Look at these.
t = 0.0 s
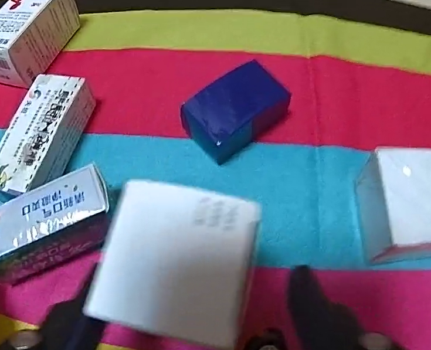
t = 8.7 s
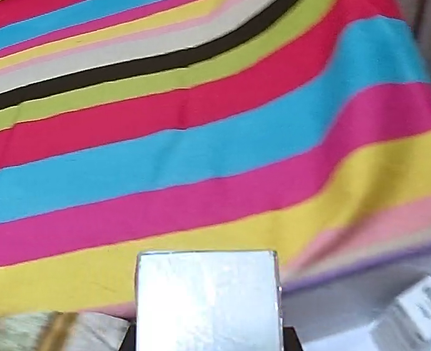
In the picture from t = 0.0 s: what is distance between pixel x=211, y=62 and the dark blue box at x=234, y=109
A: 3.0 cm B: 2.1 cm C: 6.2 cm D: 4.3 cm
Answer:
C
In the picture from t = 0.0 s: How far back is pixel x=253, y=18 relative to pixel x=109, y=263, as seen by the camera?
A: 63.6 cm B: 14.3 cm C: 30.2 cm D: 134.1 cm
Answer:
B
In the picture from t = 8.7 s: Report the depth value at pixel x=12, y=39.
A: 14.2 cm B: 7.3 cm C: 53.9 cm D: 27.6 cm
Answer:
C
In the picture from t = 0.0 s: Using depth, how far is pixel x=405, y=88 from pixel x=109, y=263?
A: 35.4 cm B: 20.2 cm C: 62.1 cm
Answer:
B
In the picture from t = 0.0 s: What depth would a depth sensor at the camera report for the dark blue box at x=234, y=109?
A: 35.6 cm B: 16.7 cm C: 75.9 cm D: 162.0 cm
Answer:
B
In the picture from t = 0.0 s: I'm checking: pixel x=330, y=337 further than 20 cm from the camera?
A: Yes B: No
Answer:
B
